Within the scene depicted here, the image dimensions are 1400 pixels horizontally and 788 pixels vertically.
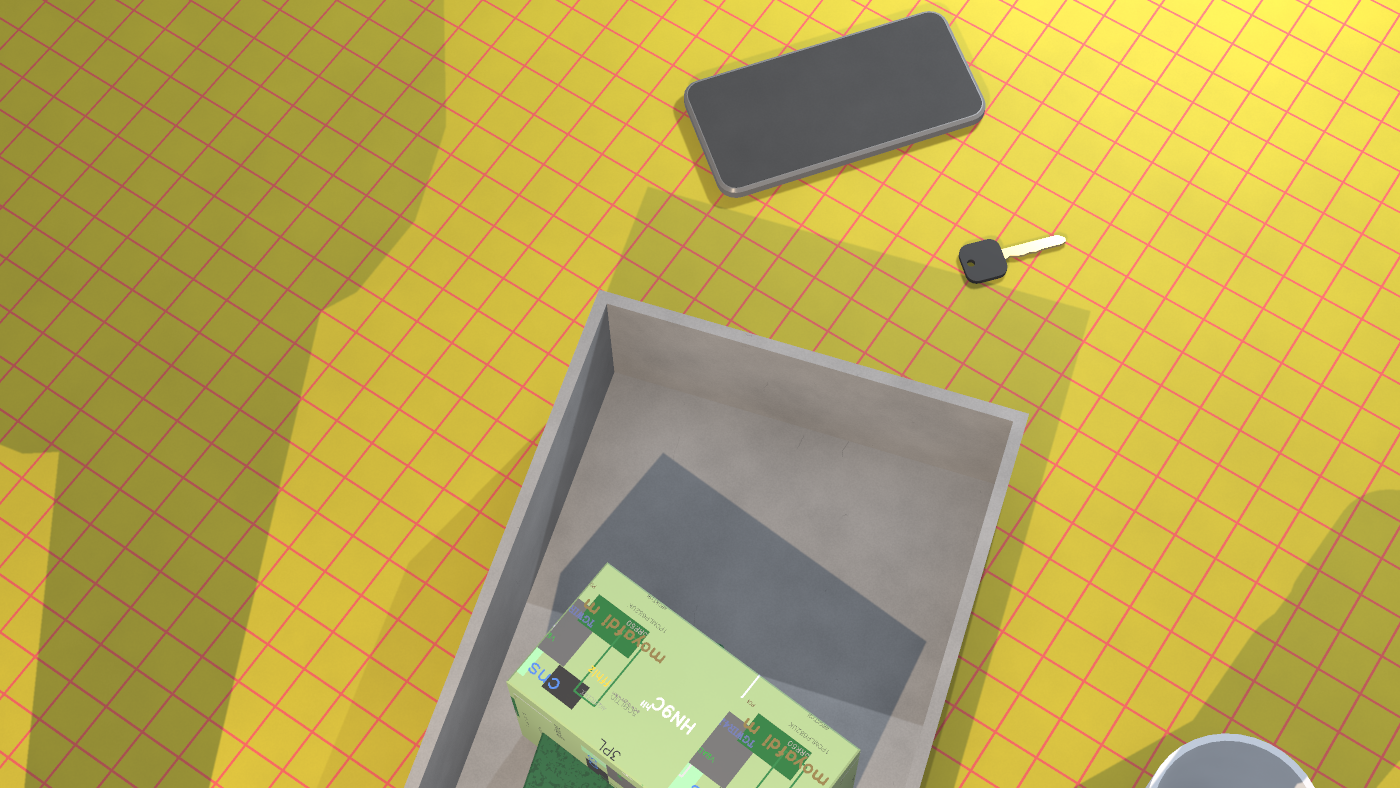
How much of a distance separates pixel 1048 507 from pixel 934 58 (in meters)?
0.247

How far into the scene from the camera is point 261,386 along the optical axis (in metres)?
1.061

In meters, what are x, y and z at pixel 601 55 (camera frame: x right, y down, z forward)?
(-0.051, -0.175, 1.138)

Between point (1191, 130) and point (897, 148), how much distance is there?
149mm

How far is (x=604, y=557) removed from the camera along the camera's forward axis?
3.344 feet

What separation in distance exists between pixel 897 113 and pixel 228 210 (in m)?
0.339

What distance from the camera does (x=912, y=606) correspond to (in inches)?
39.66

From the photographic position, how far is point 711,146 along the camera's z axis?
1105mm

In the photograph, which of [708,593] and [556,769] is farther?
[708,593]

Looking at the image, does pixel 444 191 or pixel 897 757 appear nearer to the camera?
pixel 897 757

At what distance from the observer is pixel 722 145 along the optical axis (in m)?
1.105

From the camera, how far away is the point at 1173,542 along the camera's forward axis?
102.2 centimetres

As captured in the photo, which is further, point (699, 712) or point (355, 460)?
point (355, 460)

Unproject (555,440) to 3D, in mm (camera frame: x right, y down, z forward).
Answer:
(-63, 20, 970)

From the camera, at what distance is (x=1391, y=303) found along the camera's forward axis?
1.072 m

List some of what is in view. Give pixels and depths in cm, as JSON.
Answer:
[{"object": "key", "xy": [996, 257], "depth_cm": 108.2}]

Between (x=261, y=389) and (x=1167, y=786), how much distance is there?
460mm

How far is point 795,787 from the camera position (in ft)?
2.923
